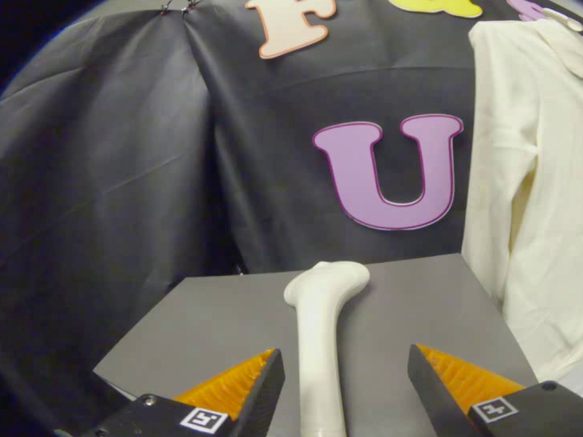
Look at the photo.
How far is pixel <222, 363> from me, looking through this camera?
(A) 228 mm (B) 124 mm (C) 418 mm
(A)

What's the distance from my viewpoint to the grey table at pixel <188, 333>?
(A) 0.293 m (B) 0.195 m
(A)

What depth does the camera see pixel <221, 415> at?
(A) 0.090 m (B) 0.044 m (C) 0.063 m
(C)

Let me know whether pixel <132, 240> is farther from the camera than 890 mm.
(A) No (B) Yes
(A)

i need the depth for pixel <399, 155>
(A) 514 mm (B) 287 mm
(A)

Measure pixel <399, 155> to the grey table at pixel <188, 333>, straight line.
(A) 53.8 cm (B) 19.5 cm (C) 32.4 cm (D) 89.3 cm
(A)

